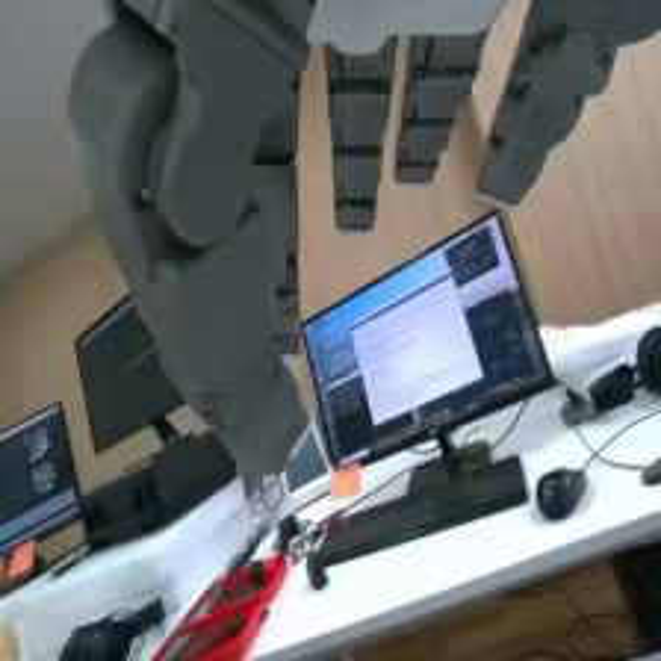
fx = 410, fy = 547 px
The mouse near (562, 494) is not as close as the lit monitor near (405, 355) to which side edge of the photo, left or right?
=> left
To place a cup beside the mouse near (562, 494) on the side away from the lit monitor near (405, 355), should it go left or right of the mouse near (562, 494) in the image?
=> right
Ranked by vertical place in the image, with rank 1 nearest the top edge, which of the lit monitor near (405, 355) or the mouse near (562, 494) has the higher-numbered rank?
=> the mouse
